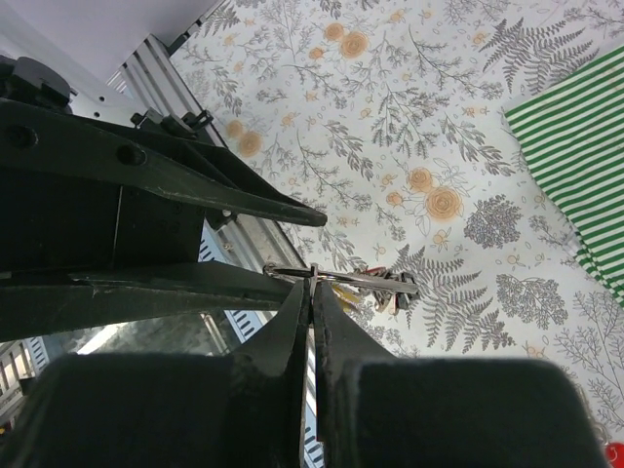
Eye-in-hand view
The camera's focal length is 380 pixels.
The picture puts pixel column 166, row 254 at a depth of 19.3 cm.
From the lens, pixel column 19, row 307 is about 13.3 cm away.
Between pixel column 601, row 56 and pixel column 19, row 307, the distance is 50.9 cm.
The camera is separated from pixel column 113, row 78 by 70.7 cm.
